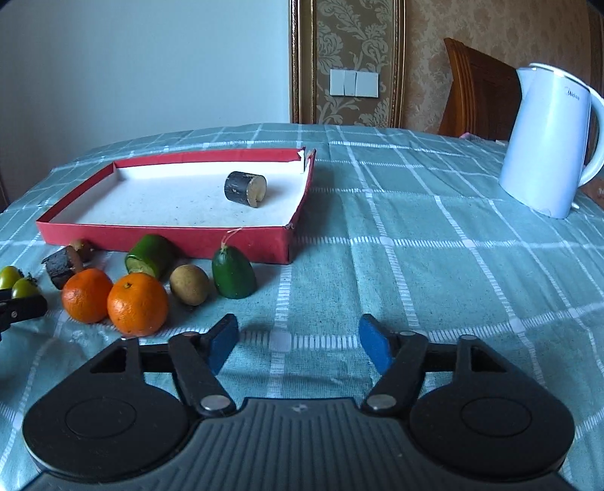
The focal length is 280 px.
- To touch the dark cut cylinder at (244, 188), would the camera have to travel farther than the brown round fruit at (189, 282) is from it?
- yes
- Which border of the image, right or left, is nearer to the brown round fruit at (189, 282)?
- left
